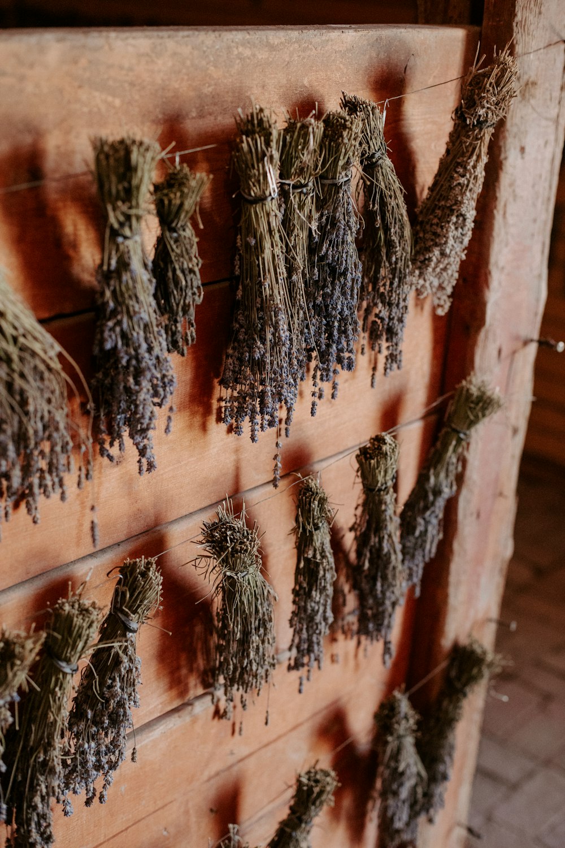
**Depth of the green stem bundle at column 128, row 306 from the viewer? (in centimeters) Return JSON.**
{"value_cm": 98.7}

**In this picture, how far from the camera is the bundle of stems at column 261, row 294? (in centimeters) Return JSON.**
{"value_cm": 108.5}

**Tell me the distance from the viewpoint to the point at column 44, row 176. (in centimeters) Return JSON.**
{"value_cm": 96.2}

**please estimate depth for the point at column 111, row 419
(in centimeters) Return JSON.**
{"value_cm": 105.2}

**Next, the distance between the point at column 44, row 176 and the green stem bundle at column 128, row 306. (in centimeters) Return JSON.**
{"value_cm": 12.1}

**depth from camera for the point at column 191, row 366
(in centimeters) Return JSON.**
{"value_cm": 113.2}

